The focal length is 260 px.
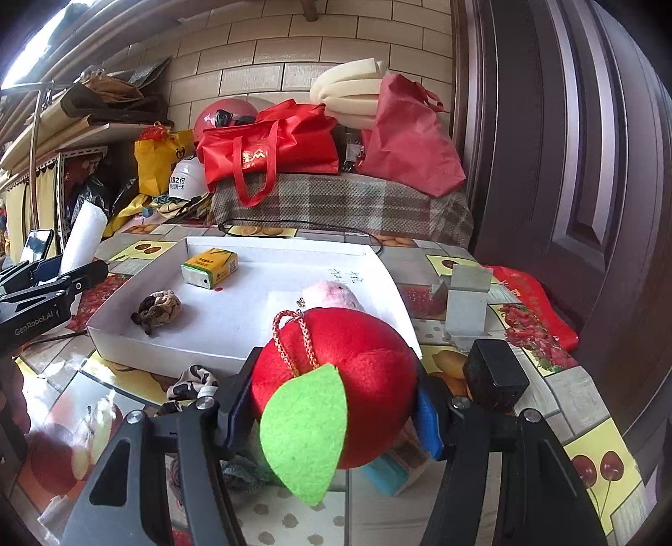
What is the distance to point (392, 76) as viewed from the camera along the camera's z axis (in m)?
0.49

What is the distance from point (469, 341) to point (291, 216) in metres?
0.56

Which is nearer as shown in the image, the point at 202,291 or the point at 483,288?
the point at 483,288

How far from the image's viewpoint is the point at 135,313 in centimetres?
22.3

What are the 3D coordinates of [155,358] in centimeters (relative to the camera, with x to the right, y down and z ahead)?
(-14.2, 6.0, 16.6)

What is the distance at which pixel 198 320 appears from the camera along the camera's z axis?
25.0 centimetres

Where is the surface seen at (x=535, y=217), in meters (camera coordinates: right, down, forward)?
(0.588, -0.193, 0.562)

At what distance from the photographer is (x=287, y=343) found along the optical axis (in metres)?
0.09

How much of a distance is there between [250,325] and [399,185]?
51.4 cm

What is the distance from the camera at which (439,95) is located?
0.76 meters

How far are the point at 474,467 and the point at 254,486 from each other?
13.3 cm

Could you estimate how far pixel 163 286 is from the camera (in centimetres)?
30.2

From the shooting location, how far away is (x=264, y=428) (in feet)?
0.21

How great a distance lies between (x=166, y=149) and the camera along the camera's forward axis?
68.6cm

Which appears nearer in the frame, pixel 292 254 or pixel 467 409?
pixel 467 409

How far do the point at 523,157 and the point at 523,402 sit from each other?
2.223 feet

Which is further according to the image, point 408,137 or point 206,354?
point 408,137
